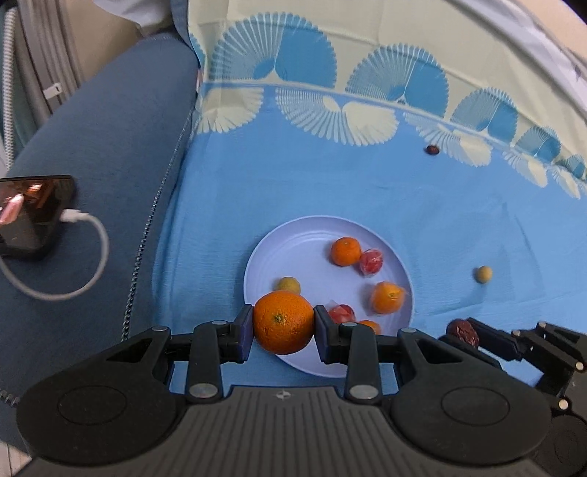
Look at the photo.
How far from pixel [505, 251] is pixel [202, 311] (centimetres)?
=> 49.5
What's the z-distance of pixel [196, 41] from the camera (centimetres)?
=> 41.5
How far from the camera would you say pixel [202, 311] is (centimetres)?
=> 28.3
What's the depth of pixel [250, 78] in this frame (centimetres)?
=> 48.1
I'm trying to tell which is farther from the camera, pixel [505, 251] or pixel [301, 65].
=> pixel [301, 65]
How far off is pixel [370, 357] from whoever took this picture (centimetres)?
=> 7.7
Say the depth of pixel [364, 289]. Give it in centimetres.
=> 31.5
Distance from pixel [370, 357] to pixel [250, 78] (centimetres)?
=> 55.9
